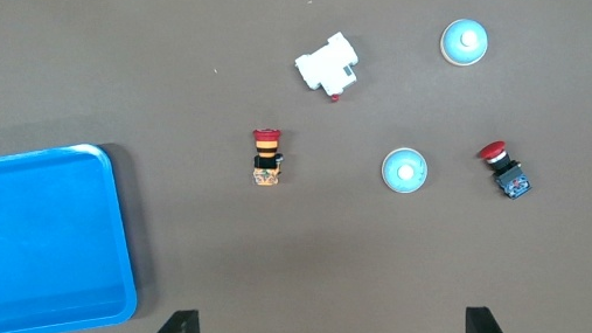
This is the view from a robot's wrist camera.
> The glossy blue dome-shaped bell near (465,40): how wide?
0.063 metres
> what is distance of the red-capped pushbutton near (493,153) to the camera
0.619 metres
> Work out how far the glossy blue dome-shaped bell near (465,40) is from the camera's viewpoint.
0.606 metres
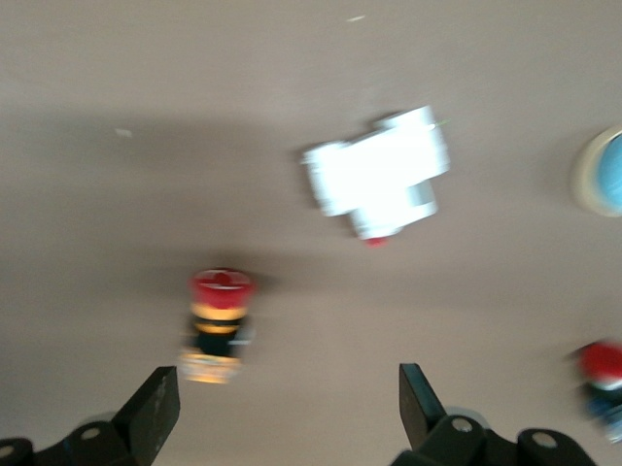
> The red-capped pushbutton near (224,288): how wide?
0.041 metres
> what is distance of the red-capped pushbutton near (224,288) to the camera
0.249 metres
